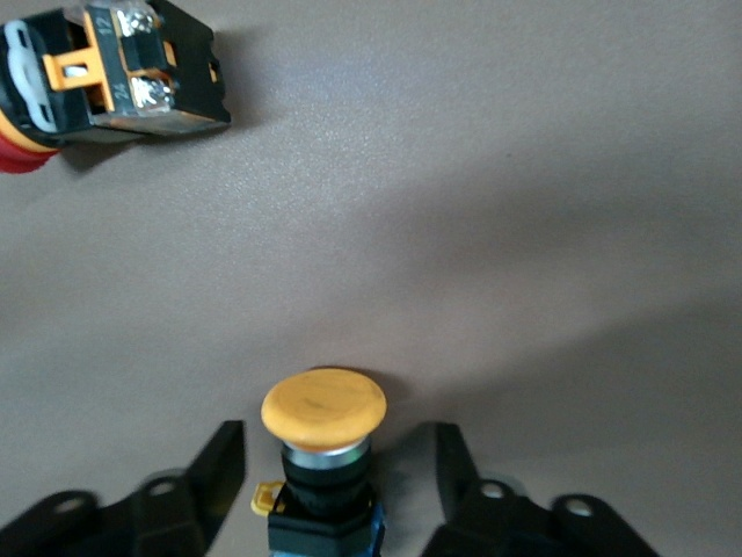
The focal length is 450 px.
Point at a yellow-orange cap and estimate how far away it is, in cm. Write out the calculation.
Location: (322, 409)
Edges: (265, 424), (383, 394)
Apparent span = √((383 - 265)² + (424 - 394)²) = 122 px
Real span ≈ 3.8 cm
Distance = focal length × real span / apparent span = 450 × 3.8 / 122 = 14.0 cm
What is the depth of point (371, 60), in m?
0.134
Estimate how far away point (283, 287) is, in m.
0.155
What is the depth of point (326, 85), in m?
0.138
